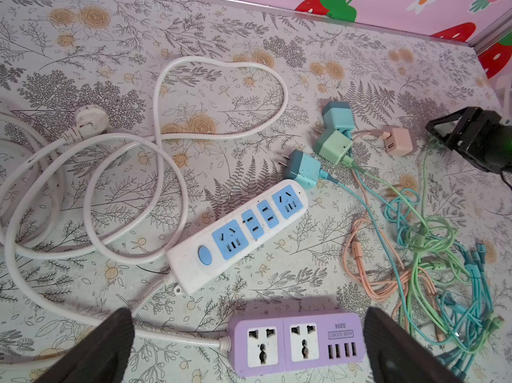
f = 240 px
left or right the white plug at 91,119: left
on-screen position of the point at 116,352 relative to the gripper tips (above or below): below
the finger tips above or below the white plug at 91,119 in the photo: below
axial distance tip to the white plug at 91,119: 21.8cm
